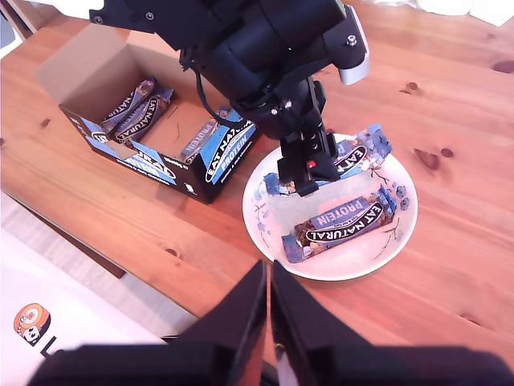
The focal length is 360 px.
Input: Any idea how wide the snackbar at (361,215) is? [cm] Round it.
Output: Best guess: 4 cm.
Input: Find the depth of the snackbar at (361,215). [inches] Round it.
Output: 16 in from the camera.
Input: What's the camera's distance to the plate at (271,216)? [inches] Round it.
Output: 17 in or so.
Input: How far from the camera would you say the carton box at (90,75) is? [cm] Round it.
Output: Its depth is about 52 cm.
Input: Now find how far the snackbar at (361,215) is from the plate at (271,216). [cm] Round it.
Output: Close to 10 cm.
